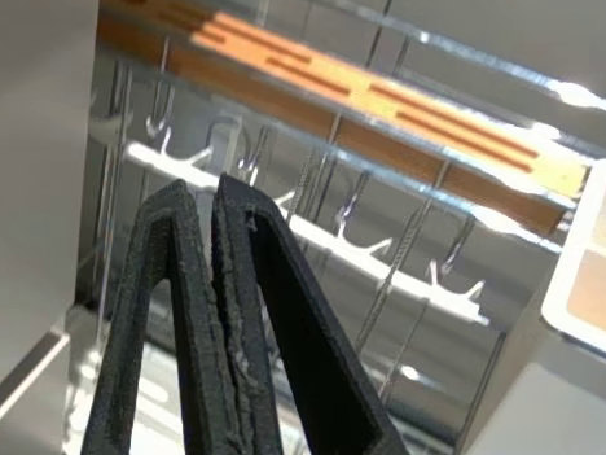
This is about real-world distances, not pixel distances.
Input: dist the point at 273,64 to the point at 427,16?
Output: My estimate is 8.7 in.
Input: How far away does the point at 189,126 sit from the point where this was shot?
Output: Roughly 23.7 in from the viewpoint.
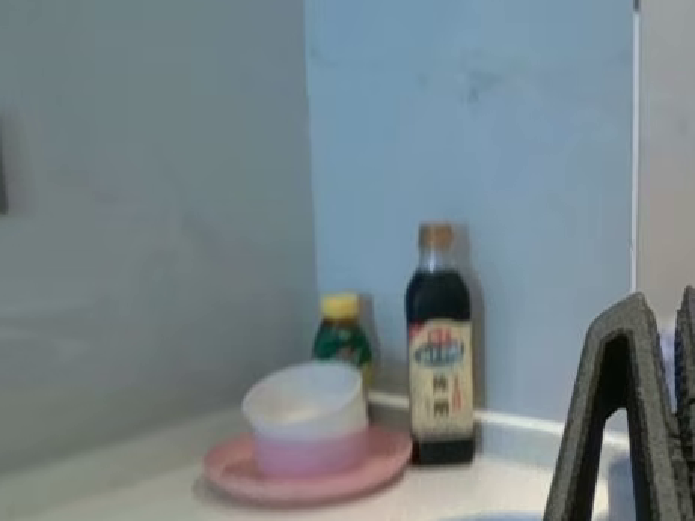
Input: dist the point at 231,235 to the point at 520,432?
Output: My estimate is 14.3 in.
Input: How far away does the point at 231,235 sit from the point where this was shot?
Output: Roughly 42.4 in from the viewpoint.
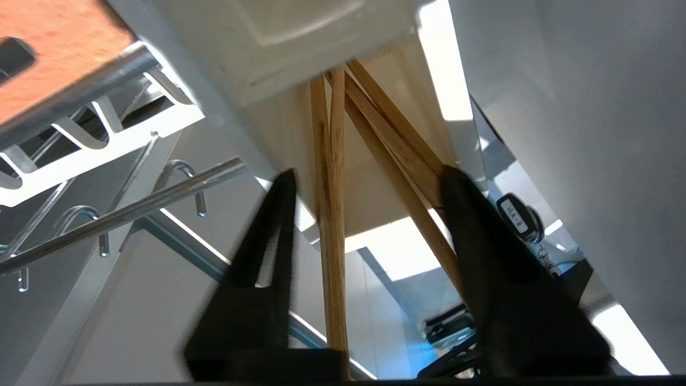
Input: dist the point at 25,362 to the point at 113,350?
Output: My estimate is 2.2 in.
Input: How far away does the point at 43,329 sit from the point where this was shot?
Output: Roughly 10.6 in from the viewpoint.
